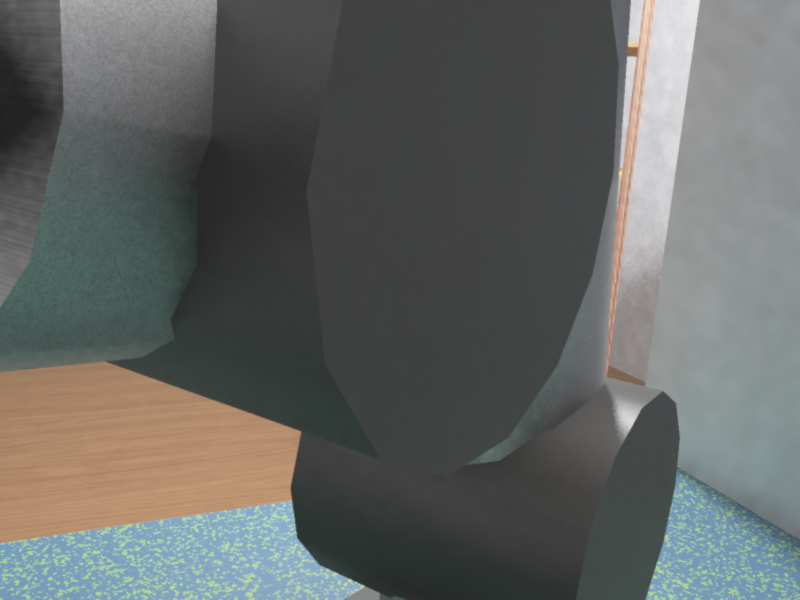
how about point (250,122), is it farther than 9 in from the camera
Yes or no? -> no
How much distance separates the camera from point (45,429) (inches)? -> 89.0
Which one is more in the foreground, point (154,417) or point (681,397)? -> point (681,397)
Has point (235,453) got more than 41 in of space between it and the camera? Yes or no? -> yes
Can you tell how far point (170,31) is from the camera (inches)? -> 3.9
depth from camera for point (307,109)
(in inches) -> 3.8
